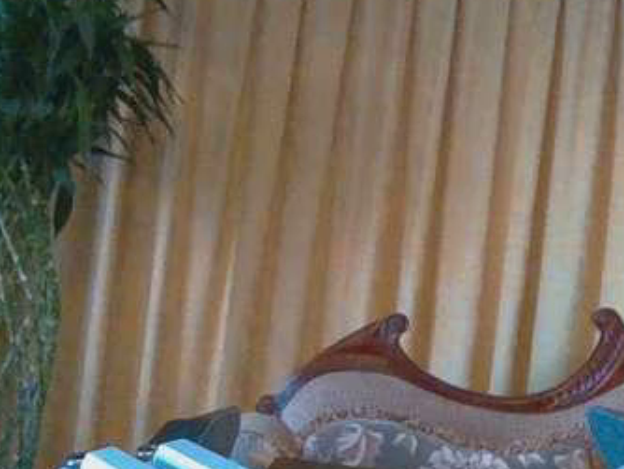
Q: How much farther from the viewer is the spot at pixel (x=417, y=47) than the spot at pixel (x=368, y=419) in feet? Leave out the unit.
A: 3
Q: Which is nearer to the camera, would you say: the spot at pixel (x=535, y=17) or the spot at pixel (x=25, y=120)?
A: spot at pixel (x=25, y=120)
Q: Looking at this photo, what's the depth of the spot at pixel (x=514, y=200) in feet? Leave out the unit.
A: 8
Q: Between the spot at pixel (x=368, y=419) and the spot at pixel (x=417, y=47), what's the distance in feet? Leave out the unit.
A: 4
